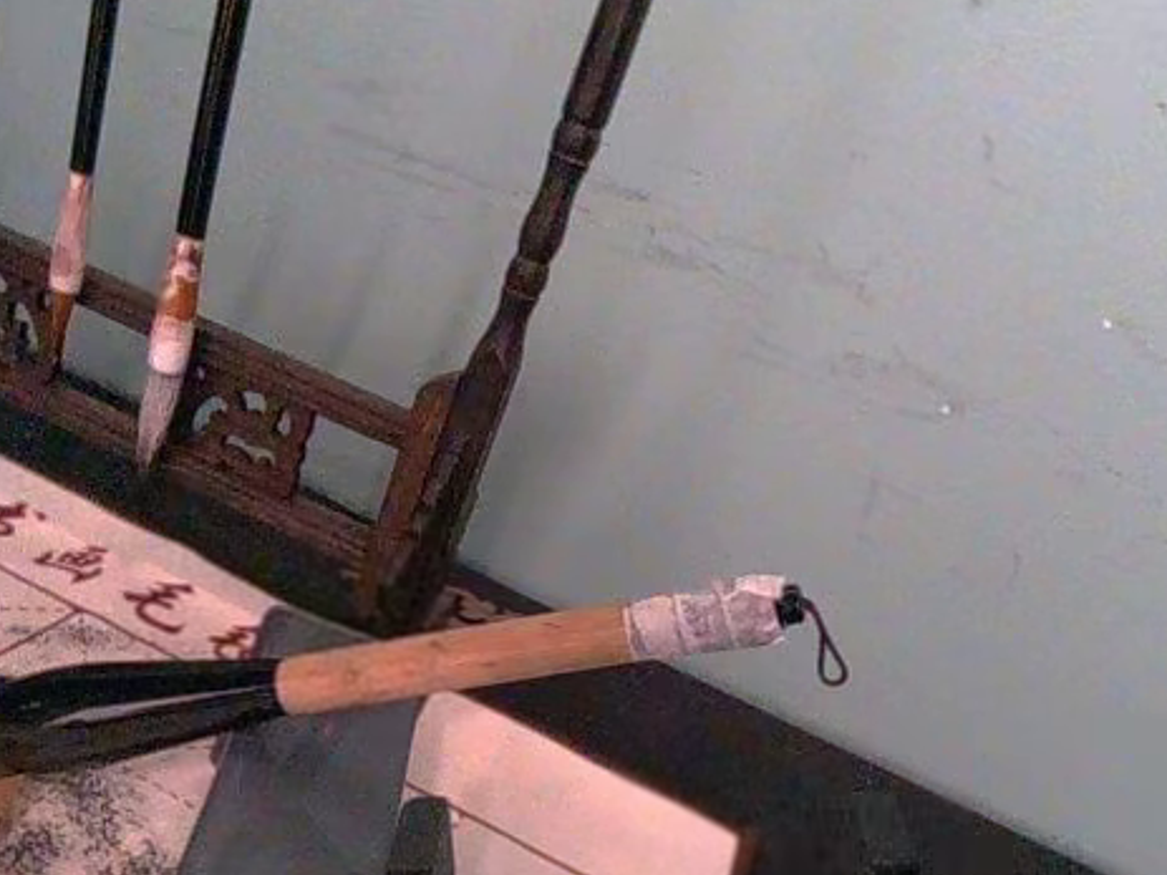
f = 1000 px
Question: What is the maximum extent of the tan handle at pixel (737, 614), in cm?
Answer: 11.1 cm

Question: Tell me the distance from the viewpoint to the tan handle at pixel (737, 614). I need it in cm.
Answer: 20.0 cm

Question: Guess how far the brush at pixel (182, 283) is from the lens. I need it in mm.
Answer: 302 mm

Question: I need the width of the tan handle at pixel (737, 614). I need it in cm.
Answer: 1.3 cm

